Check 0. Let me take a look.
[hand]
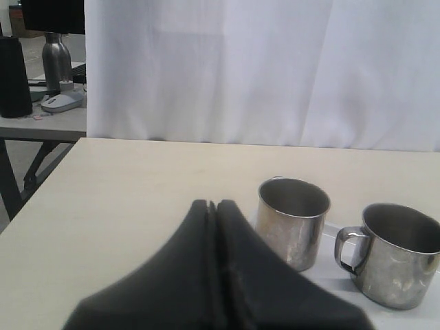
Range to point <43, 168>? I'd estimate 105.0 centimetres.
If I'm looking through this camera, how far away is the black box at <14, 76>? About 78.9 centimetres.
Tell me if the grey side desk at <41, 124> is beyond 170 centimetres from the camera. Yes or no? No.
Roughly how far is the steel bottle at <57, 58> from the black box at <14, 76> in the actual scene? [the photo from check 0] Around 22.6 centimetres.
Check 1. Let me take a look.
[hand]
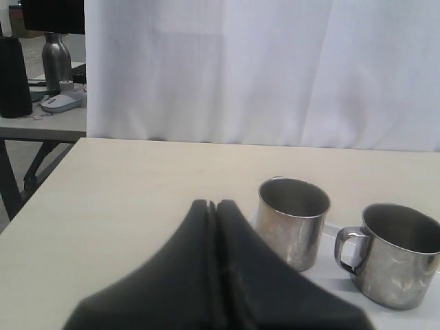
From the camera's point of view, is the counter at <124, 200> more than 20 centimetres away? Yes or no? Yes.
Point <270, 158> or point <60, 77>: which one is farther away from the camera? That's point <60, 77>.
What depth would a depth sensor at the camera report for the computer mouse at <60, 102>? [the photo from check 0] Around 89.4 centimetres.
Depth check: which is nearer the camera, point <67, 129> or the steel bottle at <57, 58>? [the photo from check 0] Closer: point <67, 129>
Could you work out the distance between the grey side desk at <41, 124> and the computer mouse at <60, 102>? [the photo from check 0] They're about 11.8 centimetres apart.
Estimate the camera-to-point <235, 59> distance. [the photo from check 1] Around 62.2 centimetres.
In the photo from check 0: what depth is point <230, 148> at Roughly 68.6 centimetres.
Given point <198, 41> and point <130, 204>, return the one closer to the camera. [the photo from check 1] That's point <130, 204>.
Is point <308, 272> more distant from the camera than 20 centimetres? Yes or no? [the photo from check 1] Yes.
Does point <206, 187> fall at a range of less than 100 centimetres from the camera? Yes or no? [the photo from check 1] Yes.
